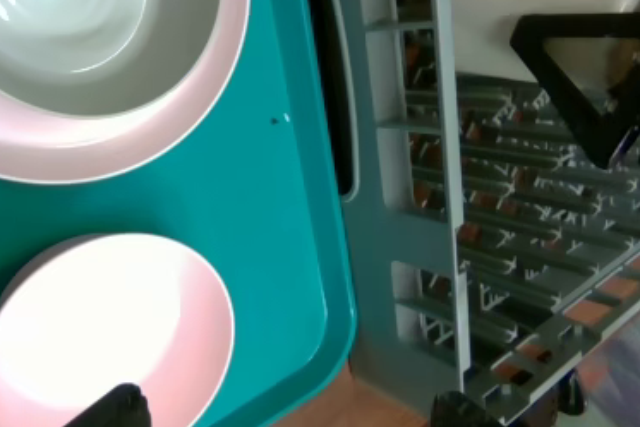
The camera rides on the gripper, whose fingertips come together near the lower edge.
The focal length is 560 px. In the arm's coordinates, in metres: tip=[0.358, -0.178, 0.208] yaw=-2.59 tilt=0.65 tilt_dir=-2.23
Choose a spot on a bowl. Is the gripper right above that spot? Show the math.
Bowl: at (115, 306)
Going straight down, the gripper lands at: (30, 196)
Offset right in the image ≈ 0.036 m
Offset up in the image ≈ -0.063 m
Image right, in the arm's axes = (cos(yaw), sin(yaw)) = (cos(-2.59), sin(-2.59)) = (-0.852, -0.524)
Image up, in the arm's axes = (-sin(yaw), cos(yaw)) = (0.524, -0.852)
Move = offset right × image right + offset up × image up = 0.036 × (-0.852, -0.524) + (-0.063) × (0.524, -0.852) = (-0.064, 0.035) m
New position = tip + move = (0.358, -0.178) + (-0.064, 0.035) = (0.294, -0.143) m
Length of the move = √((-0.064)² + 0.035²) = 0.073 m
Lined up (within 0.02 m)? 0.073 ≥ 0.02, so no
